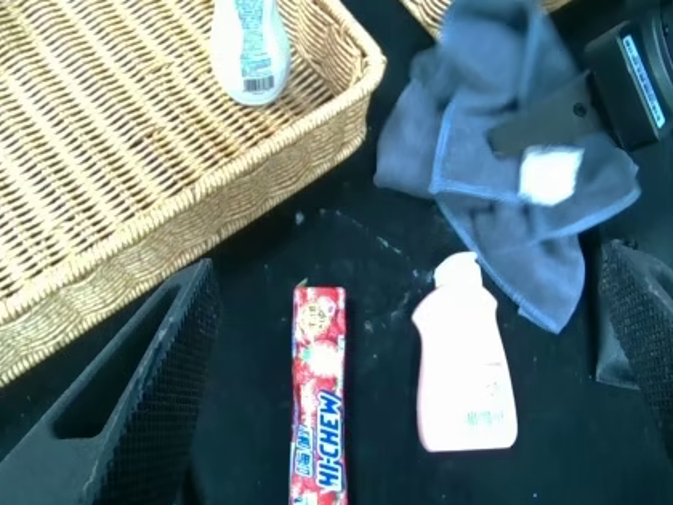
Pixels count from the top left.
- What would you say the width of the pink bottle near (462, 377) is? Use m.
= 0.047
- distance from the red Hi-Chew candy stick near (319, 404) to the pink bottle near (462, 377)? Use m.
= 0.079
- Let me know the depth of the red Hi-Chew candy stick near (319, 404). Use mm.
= 279
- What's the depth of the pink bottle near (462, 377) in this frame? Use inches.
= 11.2
